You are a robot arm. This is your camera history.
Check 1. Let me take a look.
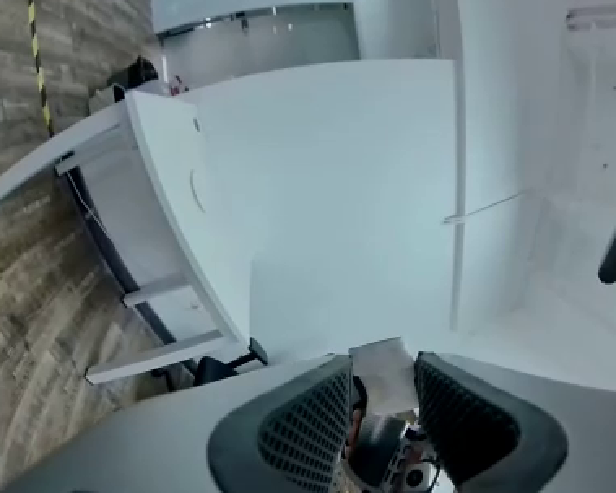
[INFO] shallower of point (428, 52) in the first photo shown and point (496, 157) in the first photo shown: Point (496, 157) in the first photo shown
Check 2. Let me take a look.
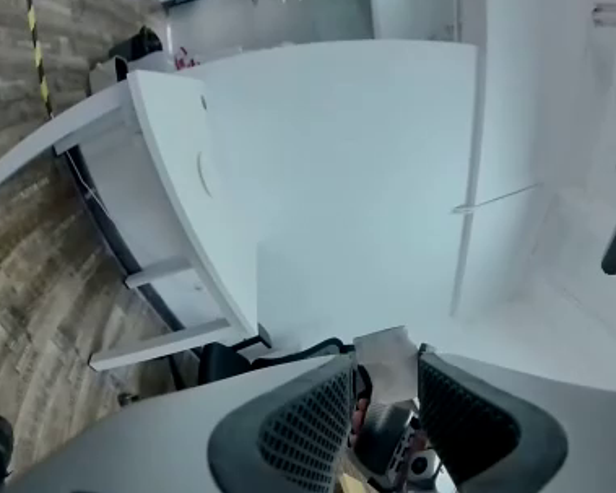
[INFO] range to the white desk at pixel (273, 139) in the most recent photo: 1.08 metres
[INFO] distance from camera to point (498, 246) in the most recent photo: 1.63 metres
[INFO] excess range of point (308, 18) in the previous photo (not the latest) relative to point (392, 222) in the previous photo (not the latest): 1.07 metres
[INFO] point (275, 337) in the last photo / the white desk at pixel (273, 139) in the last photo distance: 1.39 metres
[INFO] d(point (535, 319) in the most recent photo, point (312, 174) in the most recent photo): 2.83 metres
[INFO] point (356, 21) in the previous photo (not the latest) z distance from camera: 2.24 metres
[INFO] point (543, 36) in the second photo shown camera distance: 0.72 metres
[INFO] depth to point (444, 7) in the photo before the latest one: 0.90 metres
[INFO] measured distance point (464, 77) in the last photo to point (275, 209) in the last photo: 1.21 metres
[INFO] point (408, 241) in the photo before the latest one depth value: 1.49 metres
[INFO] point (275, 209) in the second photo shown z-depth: 1.28 metres
